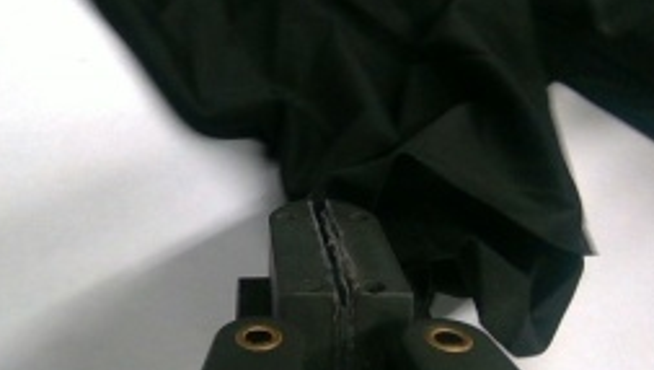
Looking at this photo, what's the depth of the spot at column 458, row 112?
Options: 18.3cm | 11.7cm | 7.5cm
18.3cm

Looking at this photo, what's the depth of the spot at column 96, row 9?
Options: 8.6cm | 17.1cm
17.1cm

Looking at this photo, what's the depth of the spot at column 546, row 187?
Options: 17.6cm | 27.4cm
17.6cm

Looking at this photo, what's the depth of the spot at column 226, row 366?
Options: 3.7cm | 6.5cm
6.5cm

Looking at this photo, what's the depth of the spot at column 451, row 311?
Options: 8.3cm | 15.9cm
15.9cm

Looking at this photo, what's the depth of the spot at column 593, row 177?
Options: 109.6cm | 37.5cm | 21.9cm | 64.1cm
21.9cm

